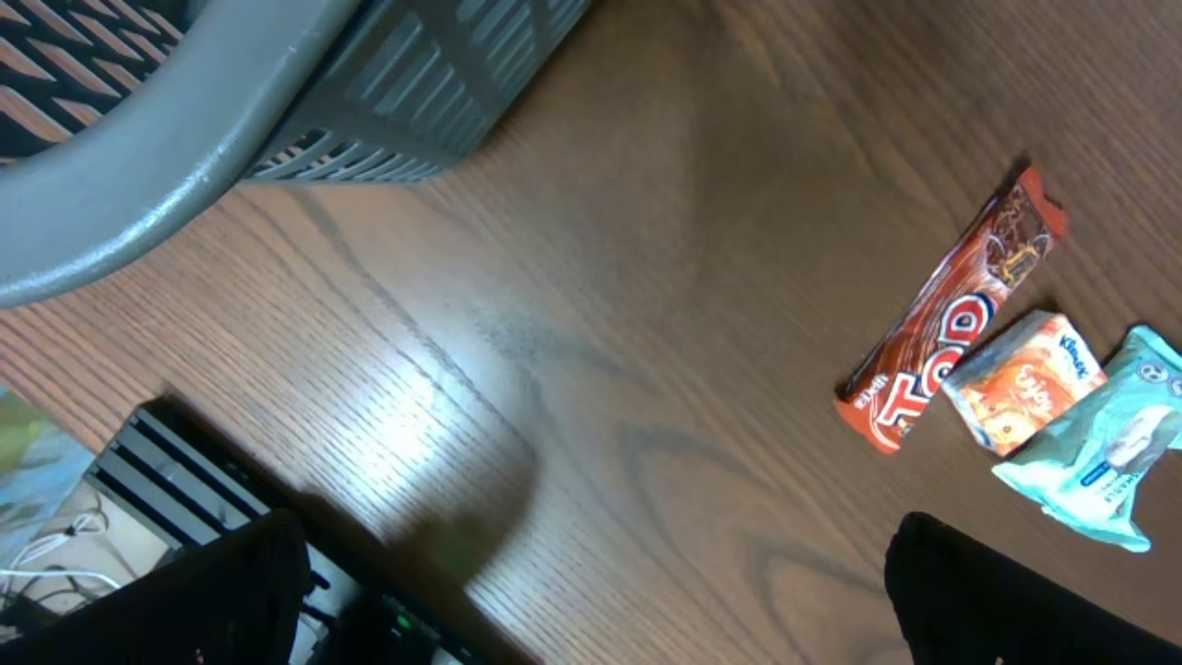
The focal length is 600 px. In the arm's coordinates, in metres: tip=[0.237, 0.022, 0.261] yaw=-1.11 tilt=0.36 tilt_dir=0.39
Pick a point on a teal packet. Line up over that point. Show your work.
Teal packet: at (1081, 464)
Where the gripper would land: (582, 344)
Error right in the picture ≈ 0.283 m
Error up in the picture ≈ -0.061 m
Picture right, in the arm's axes = (cos(yaw), sin(yaw)) = (cos(-1.11), sin(-1.11)) = (0.445, -0.896)
Picture up, in the arm's axes = (-sin(yaw), cos(yaw)) = (0.896, 0.445)
Move = error right · picture right + error up · picture up = 0.283 · (0.445, -0.896) + (-0.061) · (0.896, 0.445) = (0.071, -0.281) m
Target = tip + move = (0.237, 0.022) + (0.071, -0.281) = (0.308, -0.259) m
Distance to move = √(0.071² + (-0.281)²) = 0.290 m
Lined up already (within 0.02 m)? 0.290 ≥ 0.02, so no
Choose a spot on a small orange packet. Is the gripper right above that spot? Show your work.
Small orange packet: at (1031, 372)
Where the gripper would land: (582, 344)
Error right in the picture ≈ 0.252 m
Error up in the picture ≈ -0.009 m
Picture right, in the arm's axes = (cos(yaw), sin(yaw)) = (cos(-1.11), sin(-1.11)) = (0.445, -0.896)
Picture up, in the arm's axes = (-sin(yaw), cos(yaw)) = (0.896, 0.445)
Move = error right · picture right + error up · picture up = 0.252 · (0.445, -0.896) + (-0.009) · (0.896, 0.445) = (0.104, -0.230) m
Target = tip + move = (0.237, 0.022) + (0.104, -0.230) = (0.341, -0.208) m
Distance to move = √(0.104² + (-0.230)²) = 0.252 m
Lined up (within 0.02 m)? 0.252 ≥ 0.02, so no
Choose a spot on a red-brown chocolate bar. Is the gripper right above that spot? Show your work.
Red-brown chocolate bar: at (1016, 231)
Where the gripper would land: (582, 344)
Error right in the picture ≈ 0.245 m
Error up in the picture ≈ 0.069 m
Picture right, in the arm's axes = (cos(yaw), sin(yaw)) = (cos(-1.11), sin(-1.11)) = (0.445, -0.896)
Picture up, in the arm's axes = (-sin(yaw), cos(yaw)) = (0.896, 0.445)
Move = error right · picture right + error up · picture up = 0.245 · (0.445, -0.896) + 0.069 · (0.896, 0.445) = (0.171, -0.189) m
Target = tip + move = (0.237, 0.022) + (0.171, -0.189) = (0.408, -0.167) m
Distance to move = √(0.171² + (-0.189)²) = 0.255 m
Lined up (within 0.02 m)? 0.255 ≥ 0.02, so no
